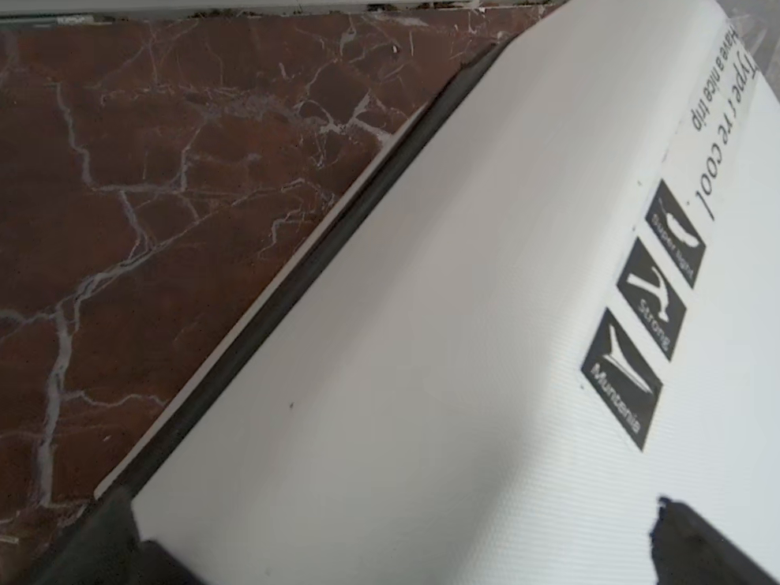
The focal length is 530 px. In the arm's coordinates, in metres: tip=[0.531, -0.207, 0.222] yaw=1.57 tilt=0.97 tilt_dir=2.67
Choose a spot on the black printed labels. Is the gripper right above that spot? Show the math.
Black printed labels: at (650, 313)
Spot straight below the gripper: (339, 526)
Gap right in the picture ≈ 0.088 m
Gap up in the picture ≈ 0.048 m
Picture right, in the arm's axes = (cos(yaw), sin(yaw)) = (cos(1.57), sin(1.57)) = (0.001, 1.000)
Picture up, in the arm's axes = (-sin(yaw), cos(yaw)) = (-1.000, 0.001)
Move = gap right · picture right + gap up · picture up = 0.088 · (0.001, 1.000) + 0.048 · (-1.000, 0.001) = (-0.048, 0.088) m
Target = tip + move = (0.531, -0.207) + (-0.048, 0.088) = (0.483, -0.119) m
Length of the move = √((-0.048)² + 0.088²) = 0.100 m
Lined up (within 0.02 m)? 0.100 ≥ 0.02, so no
